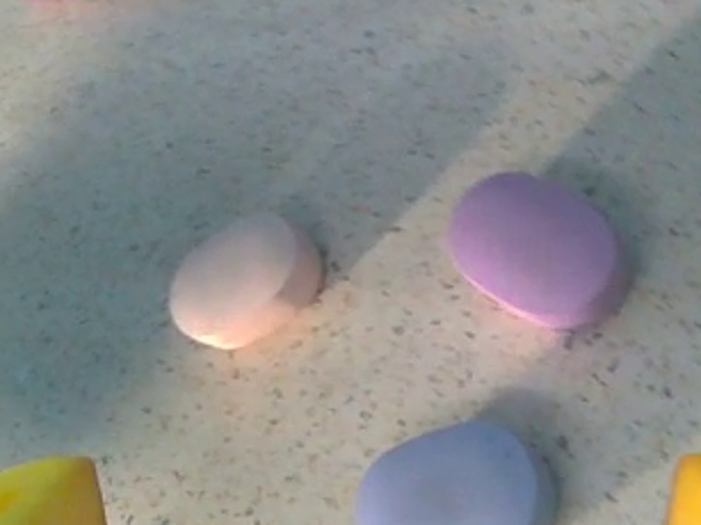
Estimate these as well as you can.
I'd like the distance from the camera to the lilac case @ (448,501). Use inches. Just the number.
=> 10.4
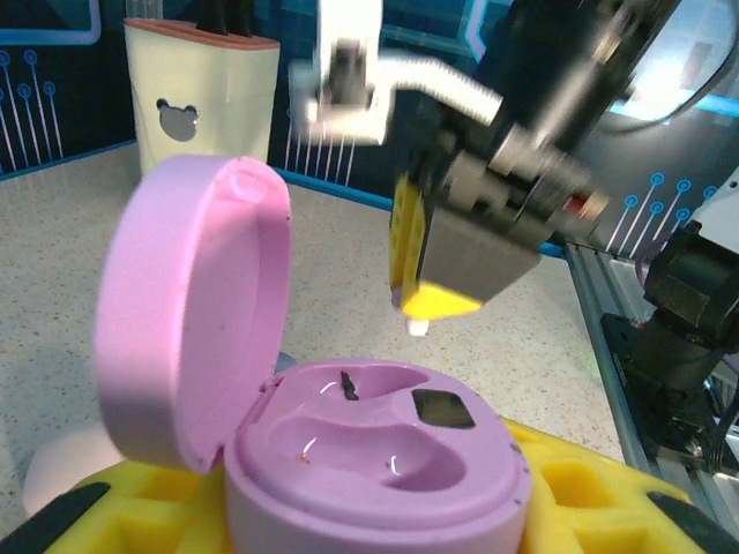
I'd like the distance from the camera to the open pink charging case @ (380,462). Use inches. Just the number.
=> 2.4
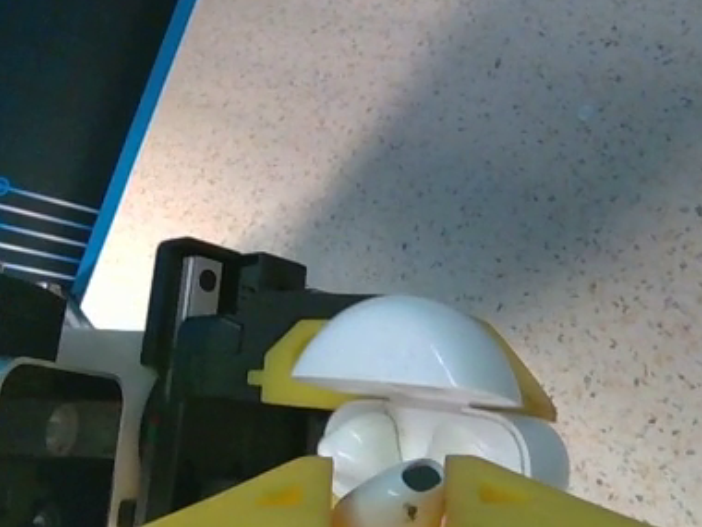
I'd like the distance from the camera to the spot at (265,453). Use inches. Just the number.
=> 7.2
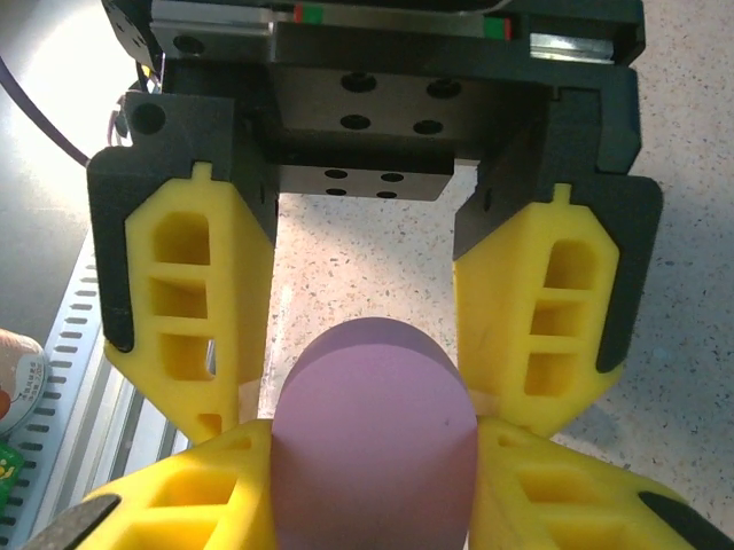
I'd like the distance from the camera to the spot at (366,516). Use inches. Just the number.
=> 3.3
